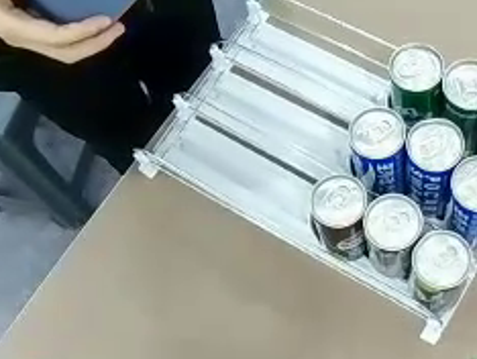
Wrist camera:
open gripper how much for the can near (394,219) (cm)?
=> 4.6 centimetres.
How much distance separates the camera from the can near (394,219) (cm)?
=> 62.8 centimetres.
